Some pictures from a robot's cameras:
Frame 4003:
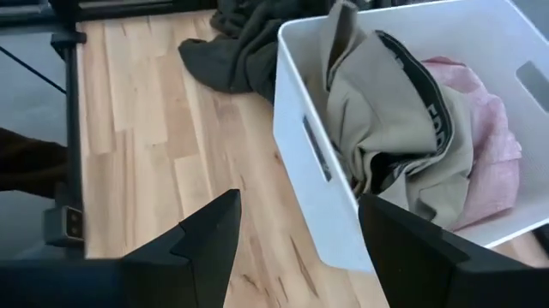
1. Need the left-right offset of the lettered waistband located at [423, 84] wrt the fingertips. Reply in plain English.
Should be 13.3 centimetres to the right.
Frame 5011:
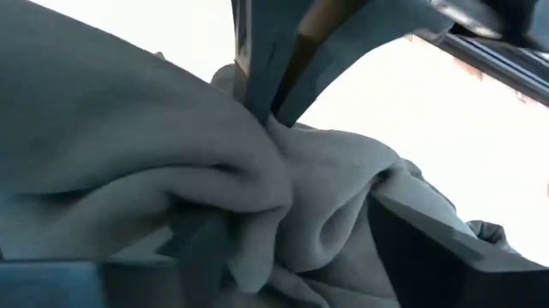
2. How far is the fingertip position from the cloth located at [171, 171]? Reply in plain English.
5.0 centimetres, roughly.
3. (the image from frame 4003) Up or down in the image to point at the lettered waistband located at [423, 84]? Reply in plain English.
That's a move up.
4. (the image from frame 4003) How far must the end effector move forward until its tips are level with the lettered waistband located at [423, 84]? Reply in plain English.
Estimated 18.3 centimetres.
